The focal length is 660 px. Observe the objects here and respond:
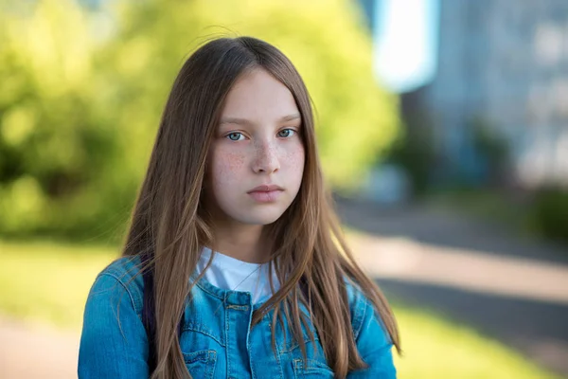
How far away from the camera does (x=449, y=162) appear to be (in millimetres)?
24234

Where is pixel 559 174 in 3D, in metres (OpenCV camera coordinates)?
(5.88, -0.31, 13.99)

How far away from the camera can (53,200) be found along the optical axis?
28.8 feet

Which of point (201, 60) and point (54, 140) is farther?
point (54, 140)

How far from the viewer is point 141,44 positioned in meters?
8.33

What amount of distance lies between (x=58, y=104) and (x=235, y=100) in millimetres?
7356

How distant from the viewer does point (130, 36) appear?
851 centimetres

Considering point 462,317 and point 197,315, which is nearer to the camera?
point 197,315

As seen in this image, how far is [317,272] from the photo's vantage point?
1.65 metres

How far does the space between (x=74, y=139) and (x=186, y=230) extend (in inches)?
293

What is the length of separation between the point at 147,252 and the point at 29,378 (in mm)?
2700

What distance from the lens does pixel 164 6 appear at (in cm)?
847

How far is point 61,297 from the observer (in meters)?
5.66

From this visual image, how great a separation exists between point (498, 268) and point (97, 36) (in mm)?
6041

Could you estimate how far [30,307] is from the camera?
17.3 ft

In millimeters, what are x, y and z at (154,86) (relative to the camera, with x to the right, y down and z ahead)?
(-1617, -1285, 8219)

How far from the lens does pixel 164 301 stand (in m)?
1.43

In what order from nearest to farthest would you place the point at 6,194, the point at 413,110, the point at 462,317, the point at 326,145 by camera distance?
the point at 462,317
the point at 6,194
the point at 326,145
the point at 413,110

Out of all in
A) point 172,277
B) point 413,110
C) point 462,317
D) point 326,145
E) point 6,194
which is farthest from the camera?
point 413,110

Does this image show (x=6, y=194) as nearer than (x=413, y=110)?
Yes

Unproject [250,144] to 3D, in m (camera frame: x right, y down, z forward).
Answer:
(-0.08, -0.10, 1.48)

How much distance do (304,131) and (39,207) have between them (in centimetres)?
773

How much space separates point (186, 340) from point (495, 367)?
369 cm
